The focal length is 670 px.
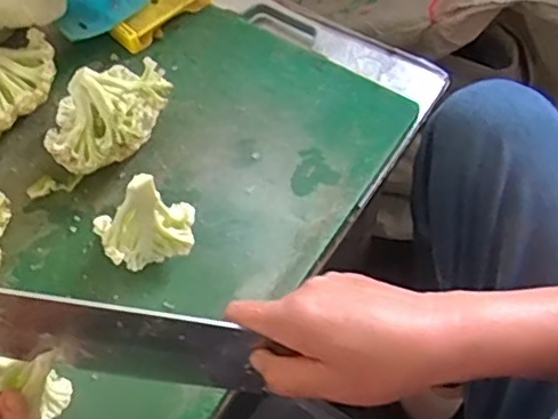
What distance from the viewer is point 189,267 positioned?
0.531m

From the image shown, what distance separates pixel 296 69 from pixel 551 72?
12.74 inches

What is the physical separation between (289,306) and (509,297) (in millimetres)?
127

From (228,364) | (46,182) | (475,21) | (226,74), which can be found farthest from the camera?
(475,21)

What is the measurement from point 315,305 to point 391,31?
18.69 inches

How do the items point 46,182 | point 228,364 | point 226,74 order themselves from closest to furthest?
1. point 228,364
2. point 46,182
3. point 226,74

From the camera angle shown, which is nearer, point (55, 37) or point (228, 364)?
point (228, 364)

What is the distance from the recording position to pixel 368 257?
0.927 meters

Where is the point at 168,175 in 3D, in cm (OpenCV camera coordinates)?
(-9.4, -2.9, 57.1)

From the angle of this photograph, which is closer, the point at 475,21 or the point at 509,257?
the point at 509,257

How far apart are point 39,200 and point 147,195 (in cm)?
12.7

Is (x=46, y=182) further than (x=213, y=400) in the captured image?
Yes

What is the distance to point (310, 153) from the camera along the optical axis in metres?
0.580

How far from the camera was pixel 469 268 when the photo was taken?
21.57 inches

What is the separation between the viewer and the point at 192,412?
48.4 centimetres

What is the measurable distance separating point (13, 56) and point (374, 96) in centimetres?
32.1

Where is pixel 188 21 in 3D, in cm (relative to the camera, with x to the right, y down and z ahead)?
(-8.7, -18.2, 64.7)

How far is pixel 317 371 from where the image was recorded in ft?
1.271

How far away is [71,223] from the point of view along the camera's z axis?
1.811ft

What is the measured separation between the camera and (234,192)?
0.565m

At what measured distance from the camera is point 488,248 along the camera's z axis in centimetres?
53.1

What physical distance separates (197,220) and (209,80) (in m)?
0.146

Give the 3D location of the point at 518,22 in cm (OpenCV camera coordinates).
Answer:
(25.7, -20.1, 72.6)
